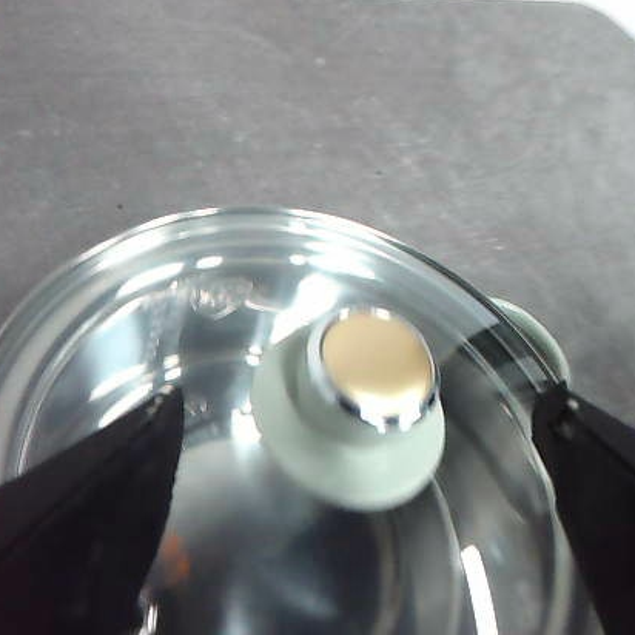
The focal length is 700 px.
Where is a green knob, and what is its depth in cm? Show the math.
Location: (358, 396)
Opposite edges: (309, 324), (400, 505)
Size in the image = √((400 - 309)² + (505 - 324)²) = 203 px
Actual size ≈ 6.5 cm
Distance from the camera = focal length · actual size / size in the image = 700 · 6.5 / 203 = 22.4 cm
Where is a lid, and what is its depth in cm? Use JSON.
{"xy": [165, 373], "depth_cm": 30.5}
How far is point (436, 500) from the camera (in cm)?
35.7
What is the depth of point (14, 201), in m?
0.453
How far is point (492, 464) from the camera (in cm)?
33.0
